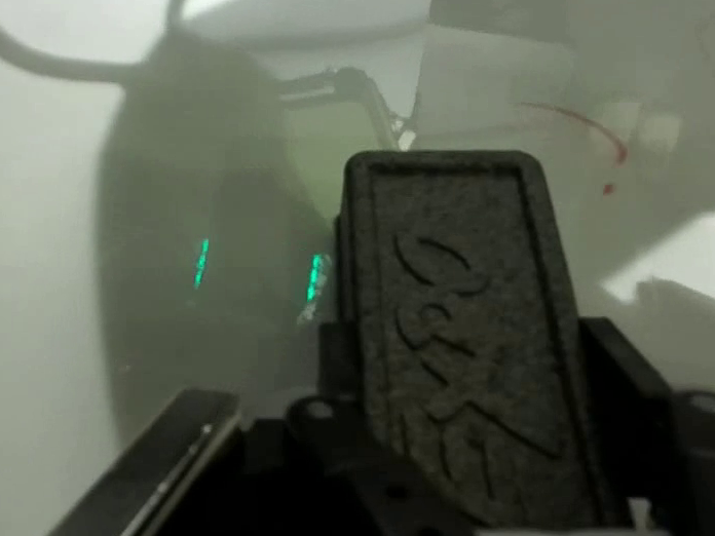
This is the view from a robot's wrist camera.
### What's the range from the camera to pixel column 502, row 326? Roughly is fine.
~16 cm

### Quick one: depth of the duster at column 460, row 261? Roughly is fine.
~17 cm

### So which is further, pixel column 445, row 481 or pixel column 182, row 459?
Pixel column 445, row 481

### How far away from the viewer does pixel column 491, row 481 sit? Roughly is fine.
~14 cm

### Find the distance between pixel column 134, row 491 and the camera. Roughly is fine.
~10 cm

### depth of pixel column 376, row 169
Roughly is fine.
~18 cm

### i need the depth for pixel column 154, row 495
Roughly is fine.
~10 cm

